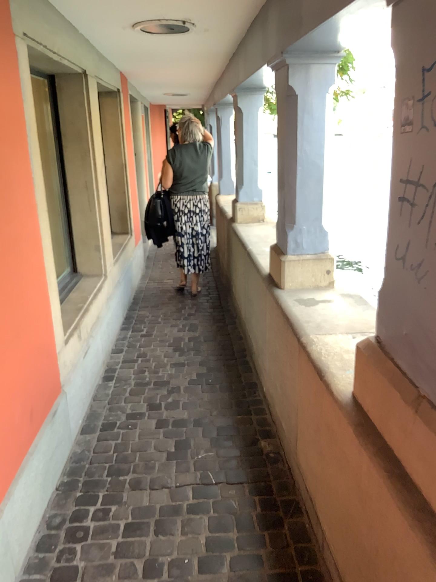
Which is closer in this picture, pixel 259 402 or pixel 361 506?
pixel 361 506

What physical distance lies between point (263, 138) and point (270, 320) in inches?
90.8

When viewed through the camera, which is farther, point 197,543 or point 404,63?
point 197,543

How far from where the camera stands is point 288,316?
215cm

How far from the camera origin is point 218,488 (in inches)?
82.2

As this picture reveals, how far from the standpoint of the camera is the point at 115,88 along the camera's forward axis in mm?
4418

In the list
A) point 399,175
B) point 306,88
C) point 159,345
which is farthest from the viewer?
point 159,345

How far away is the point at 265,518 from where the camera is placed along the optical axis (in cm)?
192

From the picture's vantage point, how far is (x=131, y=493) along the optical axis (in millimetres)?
2072

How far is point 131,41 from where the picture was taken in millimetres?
3314

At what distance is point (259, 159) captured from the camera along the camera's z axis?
171 inches

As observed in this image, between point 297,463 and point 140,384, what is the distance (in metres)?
1.23

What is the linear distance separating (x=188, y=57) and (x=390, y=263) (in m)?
3.27

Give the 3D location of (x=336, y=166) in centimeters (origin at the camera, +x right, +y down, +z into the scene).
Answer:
(59, -59, 241)

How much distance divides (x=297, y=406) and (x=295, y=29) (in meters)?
1.51

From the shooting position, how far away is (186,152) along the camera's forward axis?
435 centimetres

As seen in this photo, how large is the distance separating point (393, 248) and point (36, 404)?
1.48 m

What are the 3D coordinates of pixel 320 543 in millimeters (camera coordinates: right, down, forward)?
(359, 901, 1699)

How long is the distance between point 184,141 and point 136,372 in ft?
7.33

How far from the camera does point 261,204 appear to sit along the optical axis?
4375mm

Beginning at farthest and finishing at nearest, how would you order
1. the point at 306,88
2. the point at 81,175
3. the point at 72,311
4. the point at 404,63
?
the point at 81,175
the point at 72,311
the point at 306,88
the point at 404,63

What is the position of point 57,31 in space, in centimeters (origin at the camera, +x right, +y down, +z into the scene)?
(-84, -133, 256)

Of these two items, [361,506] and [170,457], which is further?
[170,457]
